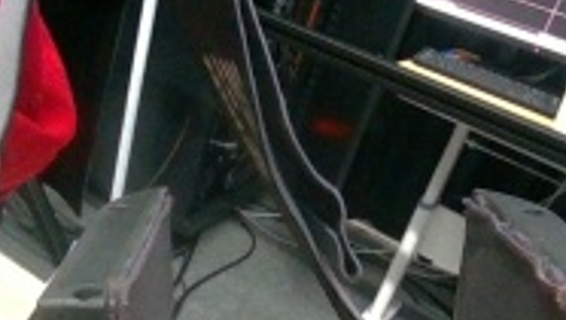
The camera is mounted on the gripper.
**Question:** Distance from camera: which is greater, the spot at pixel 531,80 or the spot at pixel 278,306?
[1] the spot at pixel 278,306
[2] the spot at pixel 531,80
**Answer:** 1

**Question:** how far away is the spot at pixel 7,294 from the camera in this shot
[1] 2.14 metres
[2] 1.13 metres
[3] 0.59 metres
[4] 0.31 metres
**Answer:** 3

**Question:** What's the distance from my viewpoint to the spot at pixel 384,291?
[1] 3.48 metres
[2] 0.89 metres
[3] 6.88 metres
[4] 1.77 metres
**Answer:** 4

